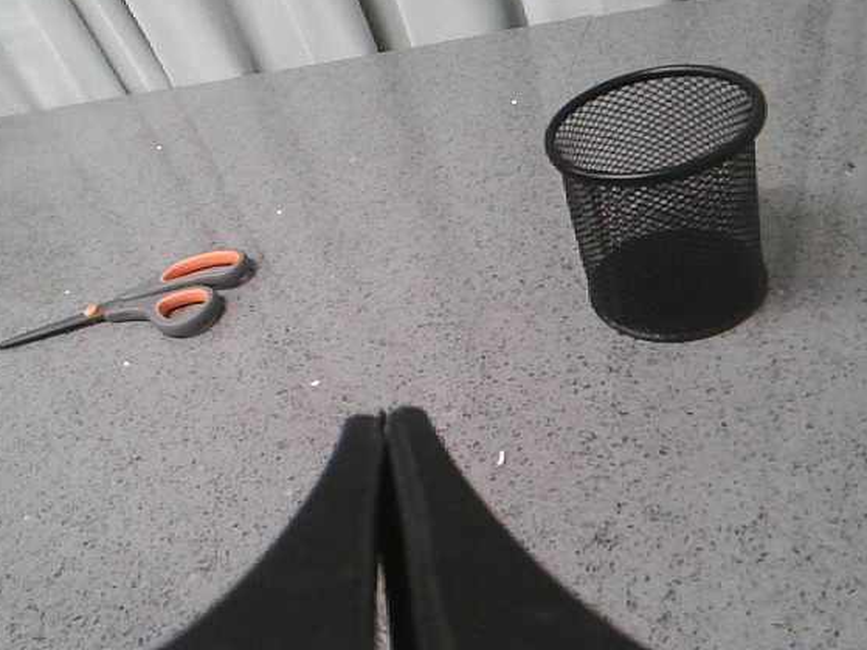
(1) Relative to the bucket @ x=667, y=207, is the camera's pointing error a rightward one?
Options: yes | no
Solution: no
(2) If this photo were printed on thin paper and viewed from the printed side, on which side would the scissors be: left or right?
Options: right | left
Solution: left
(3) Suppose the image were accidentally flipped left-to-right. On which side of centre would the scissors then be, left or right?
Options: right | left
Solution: right
